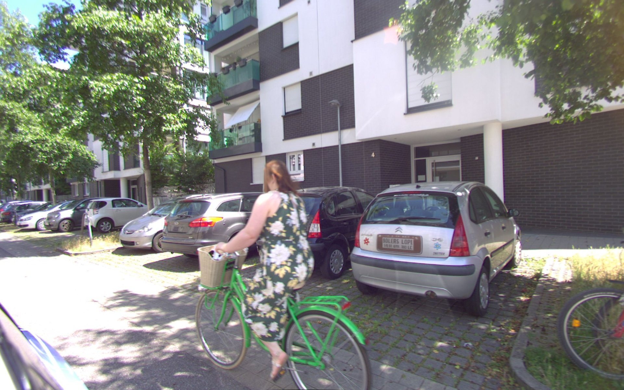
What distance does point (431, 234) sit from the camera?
3.58 m

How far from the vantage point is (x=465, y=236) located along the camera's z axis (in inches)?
139

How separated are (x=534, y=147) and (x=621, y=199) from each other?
7.88 ft

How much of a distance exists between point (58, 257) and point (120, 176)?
63.7 feet

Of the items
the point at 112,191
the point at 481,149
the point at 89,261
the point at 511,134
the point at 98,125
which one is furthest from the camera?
the point at 112,191

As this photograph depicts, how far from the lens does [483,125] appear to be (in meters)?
9.57

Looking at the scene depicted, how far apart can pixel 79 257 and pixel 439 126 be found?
10712 millimetres

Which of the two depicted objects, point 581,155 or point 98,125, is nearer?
point 581,155

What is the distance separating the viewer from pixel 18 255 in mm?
9729

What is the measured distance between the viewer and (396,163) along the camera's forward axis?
1232cm

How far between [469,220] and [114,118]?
10608 millimetres

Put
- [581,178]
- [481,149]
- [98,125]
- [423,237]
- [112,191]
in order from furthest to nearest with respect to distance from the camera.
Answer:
[112,191] → [481,149] → [98,125] → [581,178] → [423,237]

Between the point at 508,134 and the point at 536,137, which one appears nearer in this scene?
the point at 536,137

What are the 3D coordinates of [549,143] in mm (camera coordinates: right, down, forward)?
(6890, -1387, 9216)

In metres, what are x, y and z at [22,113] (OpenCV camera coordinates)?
(-15.51, -4.26, 17.68)

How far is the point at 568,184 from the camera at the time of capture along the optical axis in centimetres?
885

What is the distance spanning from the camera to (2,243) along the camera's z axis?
1280 centimetres

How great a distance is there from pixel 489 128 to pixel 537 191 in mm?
2338

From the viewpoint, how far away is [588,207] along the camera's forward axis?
8487 mm

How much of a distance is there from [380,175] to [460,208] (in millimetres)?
7246

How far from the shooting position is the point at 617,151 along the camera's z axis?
796cm

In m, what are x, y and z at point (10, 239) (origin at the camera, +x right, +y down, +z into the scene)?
(-13.23, 1.98, 14.47)

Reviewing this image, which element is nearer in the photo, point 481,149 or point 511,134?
point 511,134
